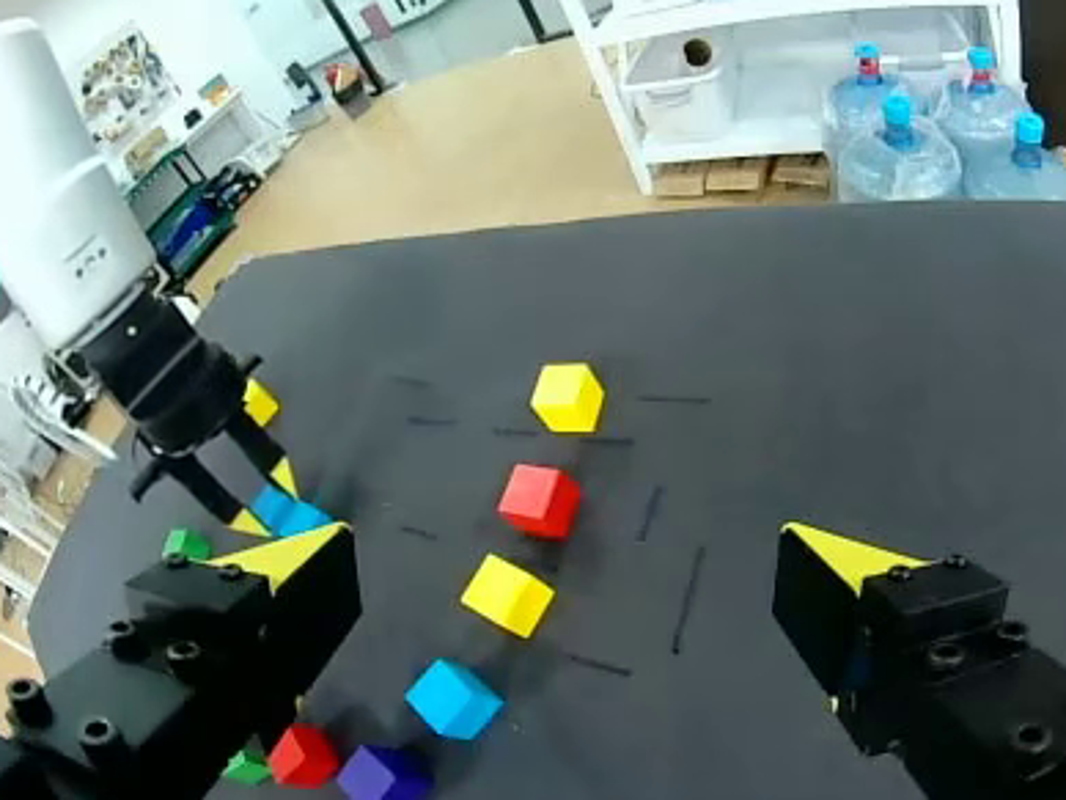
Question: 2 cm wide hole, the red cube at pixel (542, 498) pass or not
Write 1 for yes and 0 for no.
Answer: 0

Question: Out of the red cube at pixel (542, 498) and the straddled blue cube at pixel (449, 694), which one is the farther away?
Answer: The red cube

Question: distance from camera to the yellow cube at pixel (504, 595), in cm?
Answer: 26.6 cm

